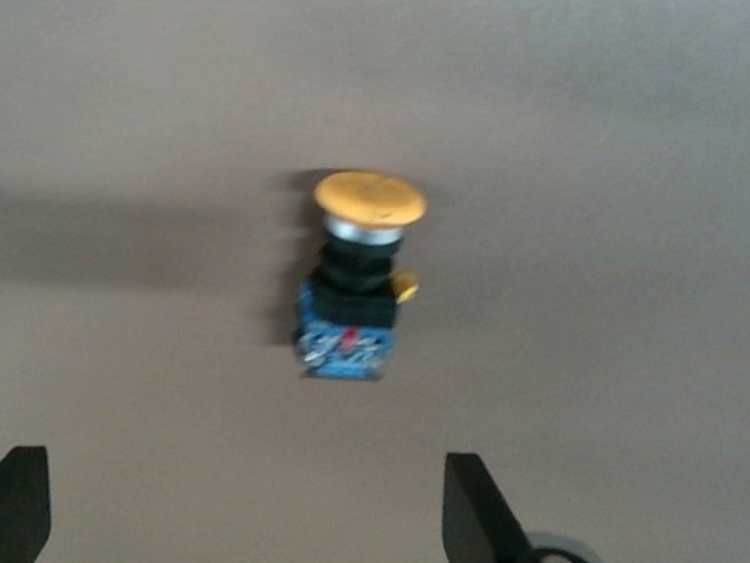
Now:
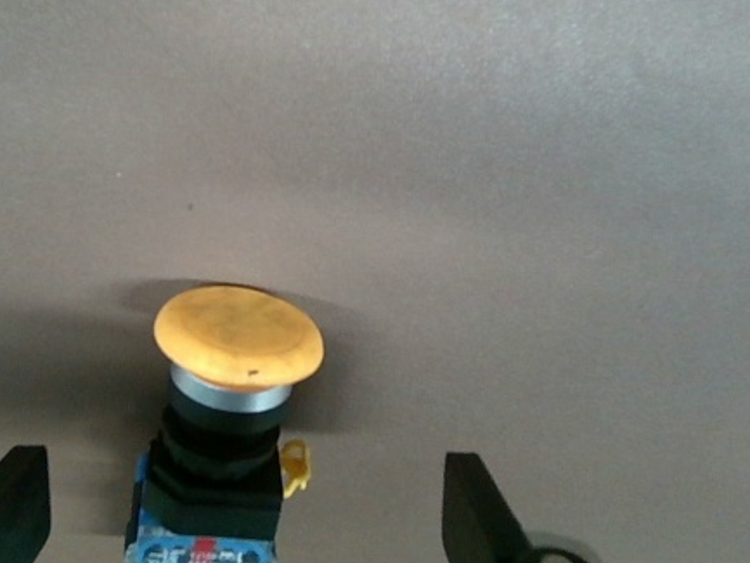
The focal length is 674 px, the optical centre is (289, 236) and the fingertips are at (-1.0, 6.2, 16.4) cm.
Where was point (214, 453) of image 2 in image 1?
[355, 272]
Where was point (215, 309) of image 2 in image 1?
[353, 183]
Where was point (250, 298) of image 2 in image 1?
[373, 178]
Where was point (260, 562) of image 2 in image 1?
[385, 344]
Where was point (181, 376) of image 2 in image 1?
[335, 223]
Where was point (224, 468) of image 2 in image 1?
[362, 282]
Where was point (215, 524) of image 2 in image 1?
[357, 318]
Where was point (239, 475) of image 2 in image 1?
[371, 287]
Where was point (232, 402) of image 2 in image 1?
[368, 238]
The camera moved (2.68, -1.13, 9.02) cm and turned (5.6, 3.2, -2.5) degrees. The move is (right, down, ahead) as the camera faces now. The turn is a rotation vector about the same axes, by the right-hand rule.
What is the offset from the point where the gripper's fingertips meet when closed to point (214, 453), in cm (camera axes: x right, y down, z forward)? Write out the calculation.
Same point in image 1: (355, 272)
Lens distortion: small
Corrected for the turn = (355, 272) rotated by (-5.6, -3.2, 2.5) degrees = (315, 340)
Parallax in y = 340 - 453 = -113 px
Pixels from centre = 340 - 236 = 104 px
Depth = (focal length * move down - pixels from centre * move ahead) / parallax = (674 * (-1.13) - 104 * 9.02) / (-113) = (-761.62 - 938.08) / (-113) = -1699.7 / (-113) = 15.0 cm
Right of the camera = (x - centre x) * depth / focal length = (214 - 289) * 15.0 / 674 = -1.7 cm
Down from the camera = (y - centre y) * depth / focal length = (453 - 236) * 15.0 / 674 = 4.8 cm
Offset = (right, down, depth) - fingertips = (-1.7, 4.8, 15.0) - (-1.0, 6.2, 16.4) = (-0.7, -1.4, -1.4) cm
Would the fingertips close on that exact spot? maybe
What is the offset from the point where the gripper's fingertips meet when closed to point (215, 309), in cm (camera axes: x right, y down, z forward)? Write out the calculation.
Same point in image 1: (353, 183)
Lens distortion: small
Corrected for the turn = (353, 183) rotated by (-5.6, -3.2, 2.5) degrees = (316, 251)
Parallax in x = 316 - 215 = 101 px
Pixels from centre = 316 - 289 = 27 px
Depth = (focal length * move right - pixels from centre * move ahead) / parallax = (674 * 2.68 - 27 * 9.02) / 101 = (1806.32 - 243.54) / 101 = 1562.78 / 101 = 15.5 cm
Right of the camera = (x - centre x) * depth / focal length = (215 - 289) * 15.5 / 674 = -1.7 cm
Down from the camera = (y - centre y) * depth / focal length = (309 - 236) * 15.5 / 674 = 1.7 cm
Offset = (right, down, depth) - fingertips = (-1.7, 1.7, 15.5) - (-1.0, 6.2, 16.4) = (-0.7, -4.5, -0.9) cm
Would the fingertips close on that exact spot? no
